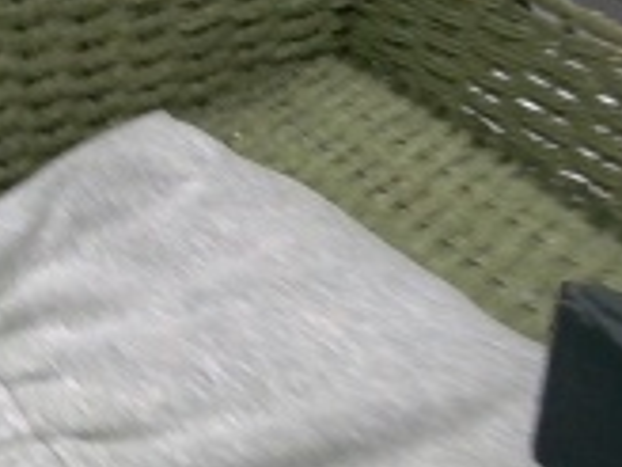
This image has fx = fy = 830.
Range to the point at (111, 119)?
34.6 cm
Tell me the distance from the viewpoint to the point at (89, 206).
29.6 cm
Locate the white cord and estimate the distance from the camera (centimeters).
no white cord in view
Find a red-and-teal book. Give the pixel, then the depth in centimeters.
no red-and-teal book in this image
garment visible?
yes
